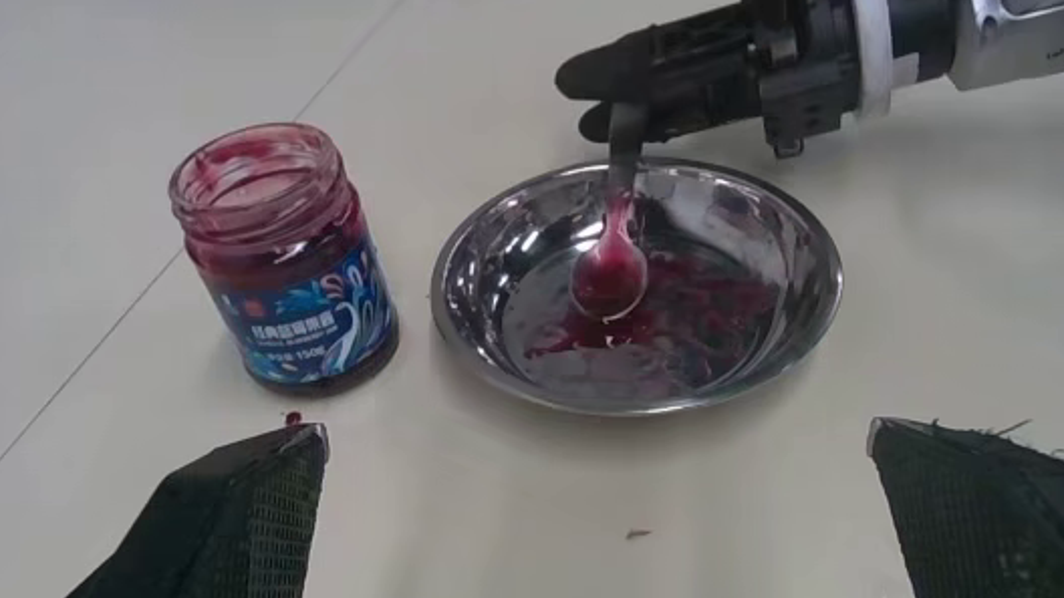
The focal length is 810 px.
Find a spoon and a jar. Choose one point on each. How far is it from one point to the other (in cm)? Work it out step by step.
Spoon: pixel (609, 274), depth ≈ 29.6 cm
Jar: pixel (269, 214), depth ≈ 23.3 cm
Difference across the image ≈ 10.5 cm
Depth difference = 29.6 − 23.3 = 6.3 cm
Distance = √(difference across the image² + depth difference²) = √(10.5² + 6.3²) = 12.2 cm
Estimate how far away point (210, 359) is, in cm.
30.9
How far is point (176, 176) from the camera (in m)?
0.247
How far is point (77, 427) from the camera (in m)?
0.291
